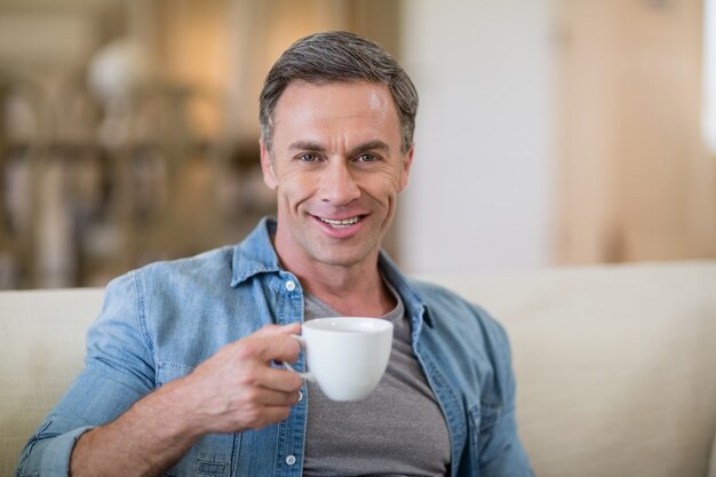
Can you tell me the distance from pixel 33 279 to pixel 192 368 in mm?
2889

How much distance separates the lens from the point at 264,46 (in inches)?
219

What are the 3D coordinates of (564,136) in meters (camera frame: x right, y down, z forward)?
(1.16, -0.57, 4.66)

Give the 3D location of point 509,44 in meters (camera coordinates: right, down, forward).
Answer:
(0.88, -1.13, 4.82)

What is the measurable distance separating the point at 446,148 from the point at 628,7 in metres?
1.27

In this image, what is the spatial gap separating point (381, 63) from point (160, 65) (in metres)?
4.59

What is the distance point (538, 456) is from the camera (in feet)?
4.75

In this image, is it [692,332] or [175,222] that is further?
[175,222]

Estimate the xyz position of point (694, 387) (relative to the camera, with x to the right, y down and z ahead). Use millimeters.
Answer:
(628, 277, 1544)

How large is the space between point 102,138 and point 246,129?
57.8 inches

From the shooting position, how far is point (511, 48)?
15.8ft

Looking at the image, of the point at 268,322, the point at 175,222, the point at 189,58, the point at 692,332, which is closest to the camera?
the point at 268,322

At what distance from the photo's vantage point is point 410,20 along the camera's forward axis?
5.13 meters

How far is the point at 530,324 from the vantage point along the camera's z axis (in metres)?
1.51

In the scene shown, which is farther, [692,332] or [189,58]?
[189,58]

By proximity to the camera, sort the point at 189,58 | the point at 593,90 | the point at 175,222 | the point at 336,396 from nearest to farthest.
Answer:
the point at 336,396
the point at 175,222
the point at 593,90
the point at 189,58

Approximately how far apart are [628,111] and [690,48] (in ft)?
1.88

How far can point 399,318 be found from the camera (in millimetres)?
1278

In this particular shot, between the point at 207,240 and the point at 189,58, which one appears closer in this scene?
the point at 207,240

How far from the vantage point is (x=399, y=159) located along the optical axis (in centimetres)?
123

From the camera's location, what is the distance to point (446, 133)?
496 centimetres

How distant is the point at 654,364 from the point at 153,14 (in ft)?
15.1

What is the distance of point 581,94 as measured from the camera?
458 centimetres
